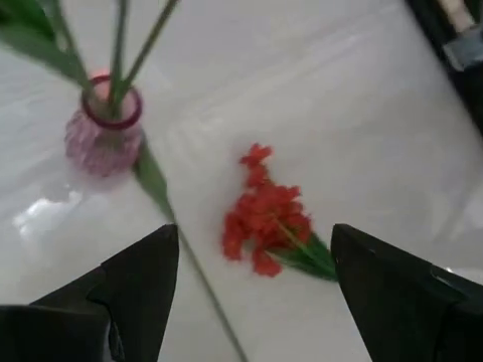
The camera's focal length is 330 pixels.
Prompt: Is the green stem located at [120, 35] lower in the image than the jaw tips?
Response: no

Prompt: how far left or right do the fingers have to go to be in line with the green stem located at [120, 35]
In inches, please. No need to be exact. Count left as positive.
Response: 5

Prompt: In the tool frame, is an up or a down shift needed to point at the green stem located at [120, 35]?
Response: up

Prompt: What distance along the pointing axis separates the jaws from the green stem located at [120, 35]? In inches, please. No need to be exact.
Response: 10

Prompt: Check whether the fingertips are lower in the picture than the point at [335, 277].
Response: no

